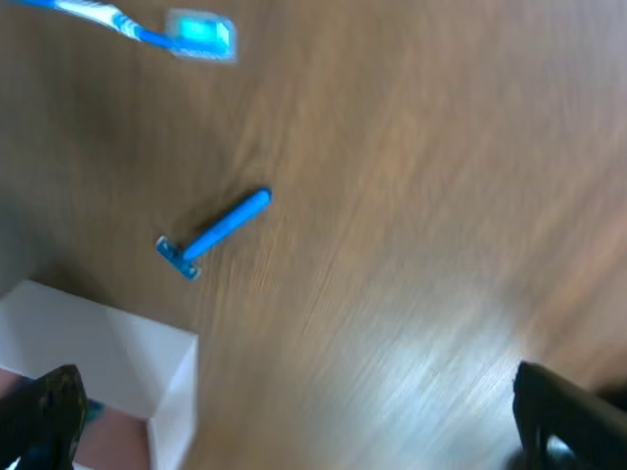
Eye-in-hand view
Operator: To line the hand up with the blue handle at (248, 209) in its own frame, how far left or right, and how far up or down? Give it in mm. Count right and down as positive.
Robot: [-31, 39]
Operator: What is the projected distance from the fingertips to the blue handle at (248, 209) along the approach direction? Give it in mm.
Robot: 210
